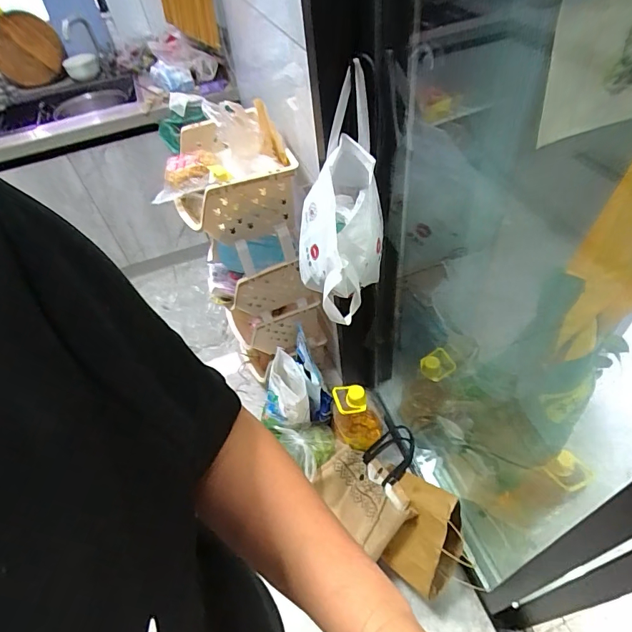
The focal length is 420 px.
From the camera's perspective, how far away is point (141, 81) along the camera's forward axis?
5.197 feet

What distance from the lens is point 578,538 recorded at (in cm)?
60.2

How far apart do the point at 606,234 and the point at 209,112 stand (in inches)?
31.40

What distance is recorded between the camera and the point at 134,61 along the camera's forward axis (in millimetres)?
1623

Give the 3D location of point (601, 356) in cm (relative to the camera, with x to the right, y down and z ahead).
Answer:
(77.8, 11.0, 114.7)

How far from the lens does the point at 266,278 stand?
3.996ft

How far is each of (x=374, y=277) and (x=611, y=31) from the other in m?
0.55

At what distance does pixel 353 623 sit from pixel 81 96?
1954mm

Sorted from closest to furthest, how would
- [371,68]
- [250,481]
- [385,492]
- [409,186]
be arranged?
[250,481] → [371,68] → [409,186] → [385,492]

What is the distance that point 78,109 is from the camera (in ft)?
5.36

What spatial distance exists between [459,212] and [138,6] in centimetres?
144.2

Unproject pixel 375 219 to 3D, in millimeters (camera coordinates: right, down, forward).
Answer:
(118, -191, 830)

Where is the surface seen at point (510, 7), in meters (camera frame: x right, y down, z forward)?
(0.785, -1.248, 1.704)

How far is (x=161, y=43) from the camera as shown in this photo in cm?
149.5

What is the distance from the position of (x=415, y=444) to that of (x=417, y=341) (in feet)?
1.11

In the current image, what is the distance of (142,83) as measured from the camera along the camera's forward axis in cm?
157.0

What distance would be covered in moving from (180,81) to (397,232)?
1.10 metres

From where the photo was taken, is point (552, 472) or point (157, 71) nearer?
point (552, 472)

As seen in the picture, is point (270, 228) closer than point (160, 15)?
Yes

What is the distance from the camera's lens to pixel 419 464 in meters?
1.51

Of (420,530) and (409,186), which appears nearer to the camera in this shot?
(409,186)

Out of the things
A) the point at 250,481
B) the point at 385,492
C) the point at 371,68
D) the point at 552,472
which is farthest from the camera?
the point at 385,492

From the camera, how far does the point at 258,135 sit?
40.01 inches
